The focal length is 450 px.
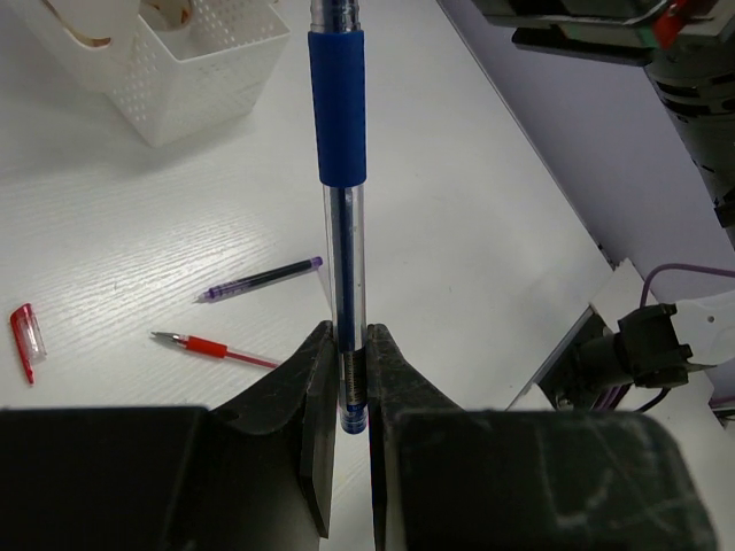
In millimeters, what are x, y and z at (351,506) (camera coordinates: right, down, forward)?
(-15, 177, 352)

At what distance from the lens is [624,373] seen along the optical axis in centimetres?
52.3

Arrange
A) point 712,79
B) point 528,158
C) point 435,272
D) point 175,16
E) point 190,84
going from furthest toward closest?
point 528,158 > point 435,272 > point 175,16 > point 190,84 > point 712,79

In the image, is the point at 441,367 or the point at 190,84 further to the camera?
the point at 441,367

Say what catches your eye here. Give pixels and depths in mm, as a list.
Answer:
- white organizer (196,69): 317 mm
- dark pen (258,279): 376 mm
- blue pen (342,172): 93 mm
- loose red pen cap (25,338): 277 mm

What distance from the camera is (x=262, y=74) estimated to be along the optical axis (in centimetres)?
39.1

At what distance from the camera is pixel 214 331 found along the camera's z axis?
1.131 ft

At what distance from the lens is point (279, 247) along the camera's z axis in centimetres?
40.5

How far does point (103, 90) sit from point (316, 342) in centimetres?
32.1

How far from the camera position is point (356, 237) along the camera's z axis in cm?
10.4

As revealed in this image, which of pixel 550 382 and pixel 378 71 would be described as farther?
pixel 378 71

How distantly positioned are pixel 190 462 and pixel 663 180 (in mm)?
830

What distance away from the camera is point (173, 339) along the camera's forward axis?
0.32 metres

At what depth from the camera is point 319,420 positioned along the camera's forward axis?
0.313 feet

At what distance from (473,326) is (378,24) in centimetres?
44.6

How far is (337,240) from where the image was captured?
0.340ft

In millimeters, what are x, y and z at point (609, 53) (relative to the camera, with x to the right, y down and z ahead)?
(57, -55, 107)

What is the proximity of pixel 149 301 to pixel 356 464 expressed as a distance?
20.6cm
